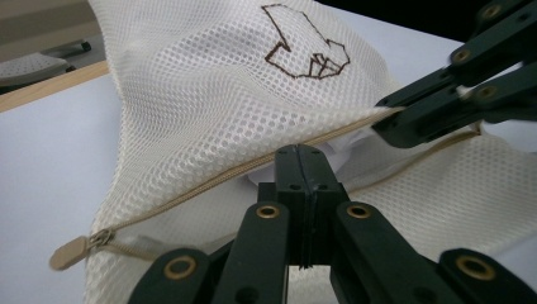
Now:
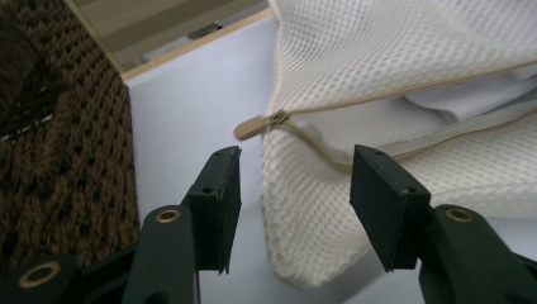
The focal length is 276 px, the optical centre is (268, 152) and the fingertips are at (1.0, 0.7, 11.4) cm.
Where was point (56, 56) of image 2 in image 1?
out of view
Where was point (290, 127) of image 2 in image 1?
[116, 247]
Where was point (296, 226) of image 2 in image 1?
out of view
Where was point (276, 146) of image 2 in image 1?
[99, 274]
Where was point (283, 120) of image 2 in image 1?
[107, 241]
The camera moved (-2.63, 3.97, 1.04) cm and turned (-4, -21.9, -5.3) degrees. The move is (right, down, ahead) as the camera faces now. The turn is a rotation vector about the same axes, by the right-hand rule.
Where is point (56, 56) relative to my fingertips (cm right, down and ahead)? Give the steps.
Match in image 1: out of view, so can't triangulate
Estimated depth ~ 18.0 cm
Right of the camera ~ -14.0 cm
Down from the camera ~ -6.3 cm
Offset = (right, down, depth) - fingertips = (-14.0, -6.3, 18.0) - (1.0, 0.7, 11.4) = (-15.0, -7.0, 6.6) cm
Would closing now pinch that exact spot? no
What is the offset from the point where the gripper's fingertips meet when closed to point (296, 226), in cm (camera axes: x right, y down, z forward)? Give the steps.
Match in image 1: out of view, so can't triangulate
Estimated depth ~ 10.3 cm
Right of the camera = (x - centre x) * depth / focal length = (296 - 268) * 10.3 / 276 = 1.0 cm
Down from the camera = (y - centre y) * depth / focal length = (226 - 152) * 10.3 / 276 = 2.8 cm
Offset = (right, down, depth) - fingertips = (1.0, 2.8, 10.3) - (1.0, 0.7, 11.4) = (0.0, 2.1, -1.1) cm
Would closing now pinch that exact spot? maybe
